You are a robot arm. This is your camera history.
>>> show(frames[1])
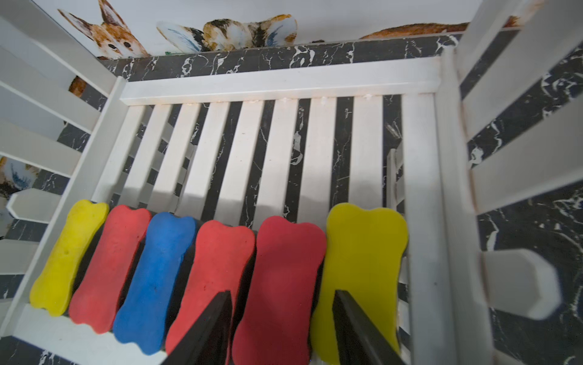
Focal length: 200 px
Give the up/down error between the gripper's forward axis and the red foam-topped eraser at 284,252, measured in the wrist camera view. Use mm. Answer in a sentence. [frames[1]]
In tool coordinates, the vertical delta from the gripper's pointing axis to the red foam-topped eraser at 284,252 is 11 mm up.
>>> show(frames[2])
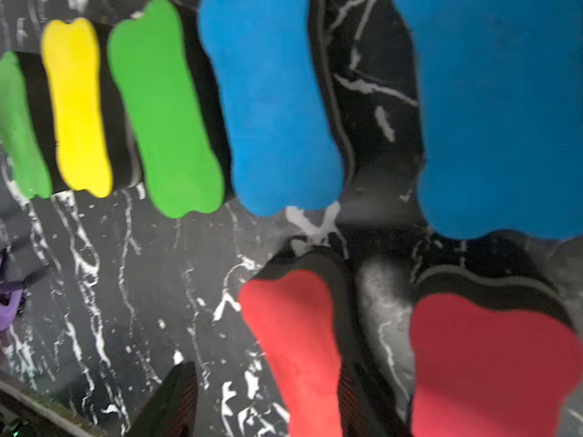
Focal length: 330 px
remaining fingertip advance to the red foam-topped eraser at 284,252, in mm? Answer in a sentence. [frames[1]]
The axial distance from the jaws to the red foam-topped eraser at 284,252 is 18 mm.
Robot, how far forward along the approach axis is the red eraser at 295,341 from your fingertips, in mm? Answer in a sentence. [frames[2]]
Moving straight along its axis, the tool tip reaches the level of the red eraser at 295,341 after 20 mm.
